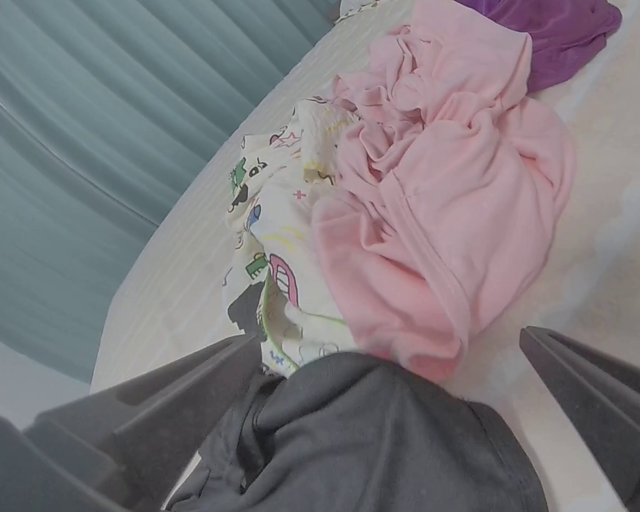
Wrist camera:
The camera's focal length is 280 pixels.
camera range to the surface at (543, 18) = 12.7cm.
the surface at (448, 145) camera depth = 13.2cm.
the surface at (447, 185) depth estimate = 13.3cm.
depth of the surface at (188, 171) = 135.0cm.
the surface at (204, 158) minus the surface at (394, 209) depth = 118.9cm.
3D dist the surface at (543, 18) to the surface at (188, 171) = 149.5cm.
